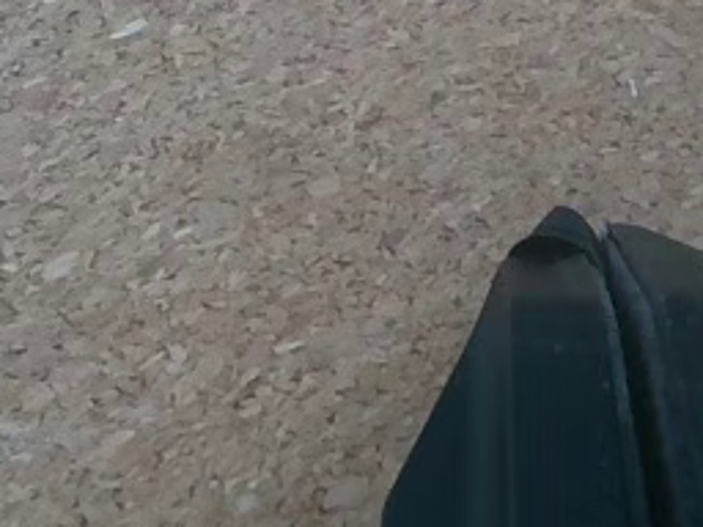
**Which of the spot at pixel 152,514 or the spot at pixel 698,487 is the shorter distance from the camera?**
The spot at pixel 698,487

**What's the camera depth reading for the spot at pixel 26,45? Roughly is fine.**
14cm

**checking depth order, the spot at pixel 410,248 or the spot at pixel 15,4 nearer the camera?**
The spot at pixel 410,248

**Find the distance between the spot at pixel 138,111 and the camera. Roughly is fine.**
13cm

